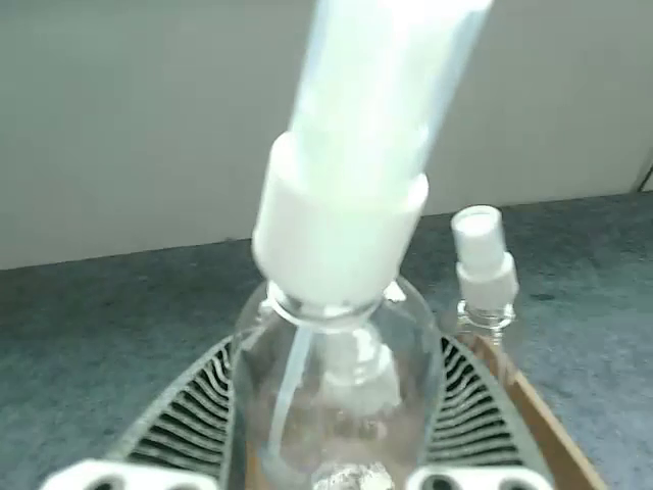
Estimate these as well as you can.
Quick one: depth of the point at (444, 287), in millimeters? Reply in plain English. Estimated at 373 millimeters.
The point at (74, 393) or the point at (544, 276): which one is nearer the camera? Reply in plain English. The point at (74, 393) sits closer.
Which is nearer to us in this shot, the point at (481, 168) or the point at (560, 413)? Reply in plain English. Going with the point at (560, 413).
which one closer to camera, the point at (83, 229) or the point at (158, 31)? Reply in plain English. the point at (158, 31)
